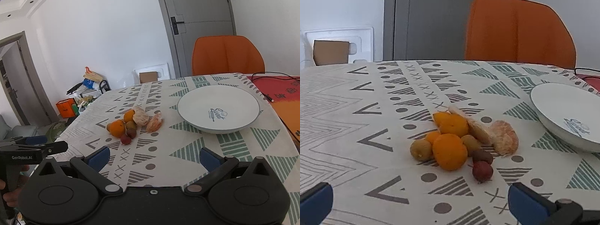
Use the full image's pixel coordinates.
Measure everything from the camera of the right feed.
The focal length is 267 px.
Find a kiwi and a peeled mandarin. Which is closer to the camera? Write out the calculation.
Kiwi: at (420, 149), depth ≈ 31.1 cm
Peeled mandarin: at (504, 137), depth ≈ 35.2 cm
Comparison: 31.1 < 35.2
Answer: kiwi
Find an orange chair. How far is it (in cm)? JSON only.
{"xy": [520, 33], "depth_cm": 90.9}
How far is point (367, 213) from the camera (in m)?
0.246
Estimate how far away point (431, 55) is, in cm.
184.3
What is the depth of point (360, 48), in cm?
169.8
